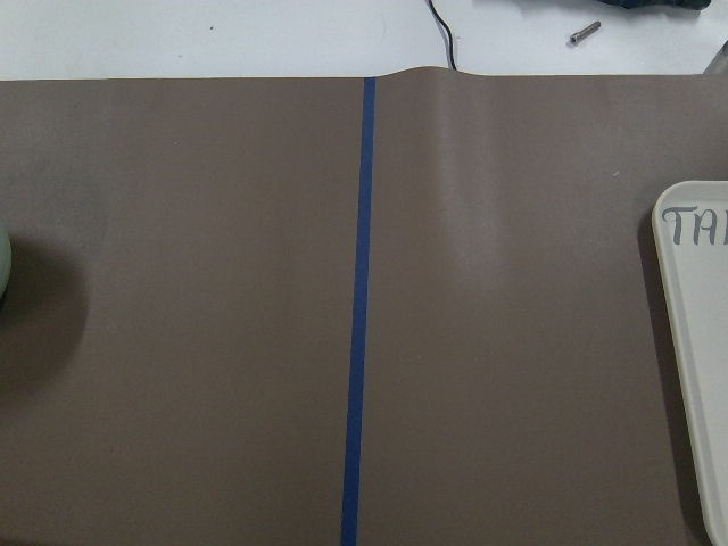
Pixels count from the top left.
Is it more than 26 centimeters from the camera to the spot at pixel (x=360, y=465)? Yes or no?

yes

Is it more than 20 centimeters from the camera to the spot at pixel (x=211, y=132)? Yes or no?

yes

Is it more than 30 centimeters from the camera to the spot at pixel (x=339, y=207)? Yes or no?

yes

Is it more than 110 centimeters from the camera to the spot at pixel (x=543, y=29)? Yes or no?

no

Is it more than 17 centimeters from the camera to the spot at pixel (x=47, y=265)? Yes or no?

yes

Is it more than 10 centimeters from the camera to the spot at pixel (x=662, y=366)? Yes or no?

yes

